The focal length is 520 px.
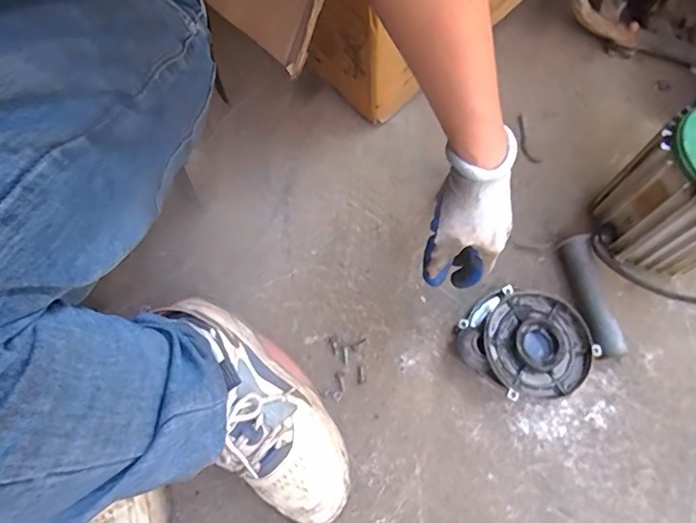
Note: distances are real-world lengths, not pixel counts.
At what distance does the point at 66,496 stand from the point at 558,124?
0.740 m

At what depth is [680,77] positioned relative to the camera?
785 millimetres

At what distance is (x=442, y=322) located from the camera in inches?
25.31

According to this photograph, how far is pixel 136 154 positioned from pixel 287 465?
0.338m

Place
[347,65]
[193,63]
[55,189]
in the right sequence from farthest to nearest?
[347,65], [193,63], [55,189]

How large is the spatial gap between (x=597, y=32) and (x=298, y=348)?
648 millimetres

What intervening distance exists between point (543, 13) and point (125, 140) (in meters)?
0.756

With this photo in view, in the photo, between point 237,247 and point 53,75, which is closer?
point 53,75

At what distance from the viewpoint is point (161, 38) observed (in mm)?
348

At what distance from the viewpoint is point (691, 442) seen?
592mm

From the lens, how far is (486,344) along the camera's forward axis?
601mm

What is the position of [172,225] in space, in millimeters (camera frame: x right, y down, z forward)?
(-225, -47, 673)

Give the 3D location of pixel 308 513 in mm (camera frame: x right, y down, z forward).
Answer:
(-40, 254, 522)

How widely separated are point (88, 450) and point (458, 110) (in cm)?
34.4

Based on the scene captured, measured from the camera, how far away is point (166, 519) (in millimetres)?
545

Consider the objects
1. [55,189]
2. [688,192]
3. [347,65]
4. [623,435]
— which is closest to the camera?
[55,189]

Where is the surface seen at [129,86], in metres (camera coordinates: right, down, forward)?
(-0.127, -0.101, 0.305)

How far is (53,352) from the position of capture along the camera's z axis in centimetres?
23.8

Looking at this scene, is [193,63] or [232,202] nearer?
[193,63]

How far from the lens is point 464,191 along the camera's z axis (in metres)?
0.449

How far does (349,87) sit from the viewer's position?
0.712 meters

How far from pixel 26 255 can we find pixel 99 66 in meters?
0.116

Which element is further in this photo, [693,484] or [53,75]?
[693,484]
